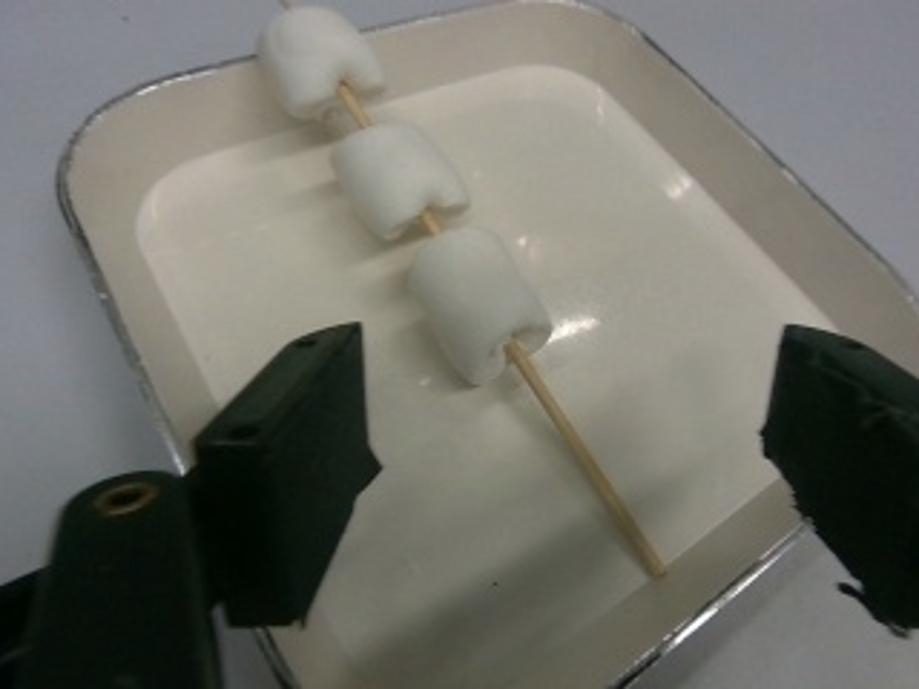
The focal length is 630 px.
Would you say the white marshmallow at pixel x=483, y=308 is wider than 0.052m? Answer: No
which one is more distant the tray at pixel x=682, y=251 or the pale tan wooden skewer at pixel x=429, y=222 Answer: The tray
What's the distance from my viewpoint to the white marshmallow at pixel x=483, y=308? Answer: 0.123m
